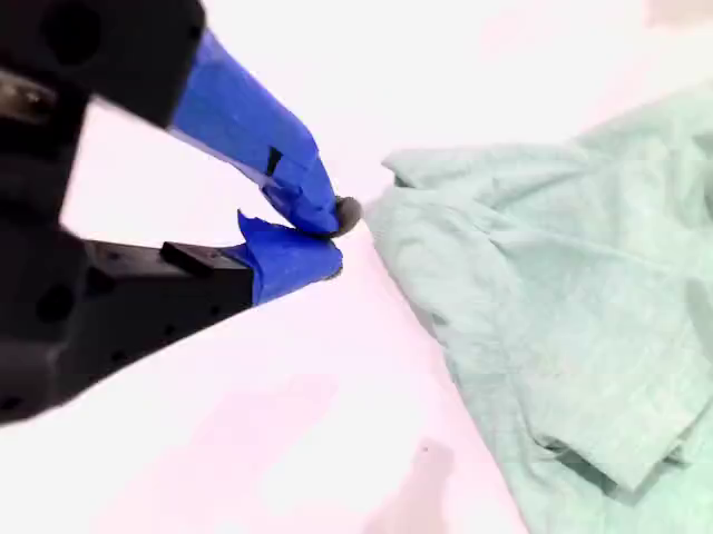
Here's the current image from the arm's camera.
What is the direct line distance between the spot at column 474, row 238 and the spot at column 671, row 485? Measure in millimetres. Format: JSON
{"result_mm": 109}

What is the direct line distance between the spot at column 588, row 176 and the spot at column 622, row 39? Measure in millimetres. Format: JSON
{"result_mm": 94}

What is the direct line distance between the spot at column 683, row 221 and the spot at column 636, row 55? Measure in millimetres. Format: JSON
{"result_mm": 104}

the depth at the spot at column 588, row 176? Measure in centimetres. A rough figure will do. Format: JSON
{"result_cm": 19}

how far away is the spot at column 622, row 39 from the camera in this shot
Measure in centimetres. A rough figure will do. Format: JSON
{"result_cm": 24}

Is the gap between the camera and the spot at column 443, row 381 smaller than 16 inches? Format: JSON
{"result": true}

